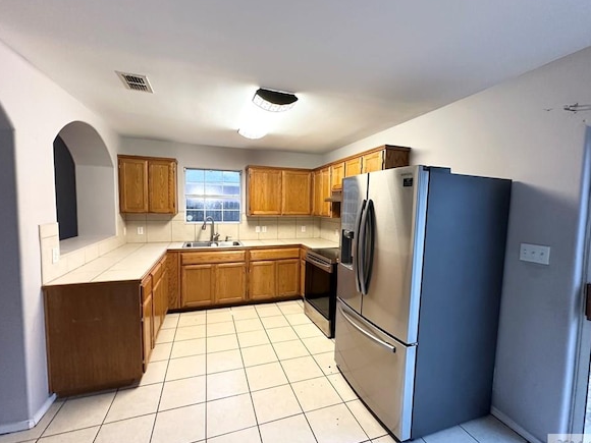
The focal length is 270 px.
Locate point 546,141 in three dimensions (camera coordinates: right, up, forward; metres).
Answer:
(1.60, 0.51, 1.73)

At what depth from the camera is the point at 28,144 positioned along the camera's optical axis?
1.81 meters

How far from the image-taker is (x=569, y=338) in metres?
1.60

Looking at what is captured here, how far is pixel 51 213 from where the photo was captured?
2.10 m

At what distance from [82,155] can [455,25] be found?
3.82 meters

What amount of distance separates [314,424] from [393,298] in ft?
3.39

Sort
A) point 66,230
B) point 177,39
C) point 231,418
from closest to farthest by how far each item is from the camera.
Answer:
point 177,39 → point 231,418 → point 66,230

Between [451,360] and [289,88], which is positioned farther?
[289,88]

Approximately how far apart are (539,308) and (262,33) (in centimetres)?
239

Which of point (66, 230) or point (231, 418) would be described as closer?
point (231, 418)

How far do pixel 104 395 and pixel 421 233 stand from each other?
264cm

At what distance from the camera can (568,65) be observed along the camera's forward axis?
1.63 meters

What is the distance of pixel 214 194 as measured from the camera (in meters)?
4.40

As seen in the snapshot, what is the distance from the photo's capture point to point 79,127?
2821mm

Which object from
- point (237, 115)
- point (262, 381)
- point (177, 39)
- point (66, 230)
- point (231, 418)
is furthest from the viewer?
point (66, 230)

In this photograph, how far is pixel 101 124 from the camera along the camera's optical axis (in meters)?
3.04

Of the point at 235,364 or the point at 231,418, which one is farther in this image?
the point at 235,364

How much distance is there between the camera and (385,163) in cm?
279

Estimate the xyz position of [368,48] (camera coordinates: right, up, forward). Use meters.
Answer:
(0.43, 1.03, 1.63)

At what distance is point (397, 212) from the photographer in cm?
174

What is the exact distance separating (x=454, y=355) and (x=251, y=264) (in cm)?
273

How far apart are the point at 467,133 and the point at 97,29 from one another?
2616 millimetres

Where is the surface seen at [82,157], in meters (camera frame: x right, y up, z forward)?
(-2.53, 0.76, 3.26)
